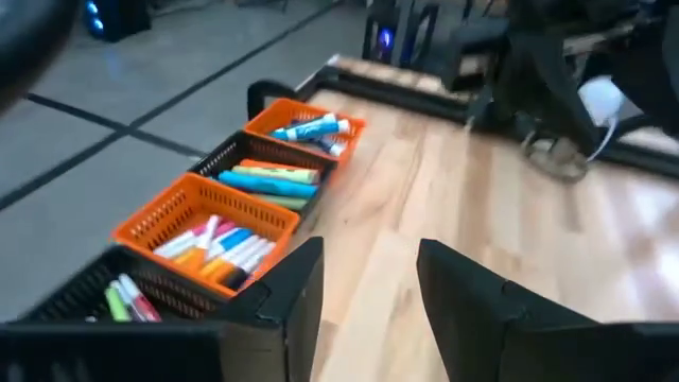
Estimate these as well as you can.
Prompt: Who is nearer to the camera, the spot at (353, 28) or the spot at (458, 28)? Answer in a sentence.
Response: Checking the spot at (353, 28) against the spot at (458, 28), the one with less depth is the spot at (458, 28).

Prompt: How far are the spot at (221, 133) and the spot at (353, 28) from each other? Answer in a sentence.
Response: Taking depth into account, the spot at (221, 133) and the spot at (353, 28) are 2.456 m apart.

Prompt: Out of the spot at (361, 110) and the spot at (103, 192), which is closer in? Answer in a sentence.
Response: Measured from the camera, the closer of the spot at (361, 110) and the spot at (103, 192) is the spot at (361, 110).

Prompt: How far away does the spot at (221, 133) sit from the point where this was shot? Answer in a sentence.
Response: From the viewpoint of this photo, the spot at (221, 133) is 2.051 m away.

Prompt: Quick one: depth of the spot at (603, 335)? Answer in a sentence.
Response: Along the camera's viewing axis, the spot at (603, 335) is 0.041 m out.

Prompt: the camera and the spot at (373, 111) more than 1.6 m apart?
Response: No

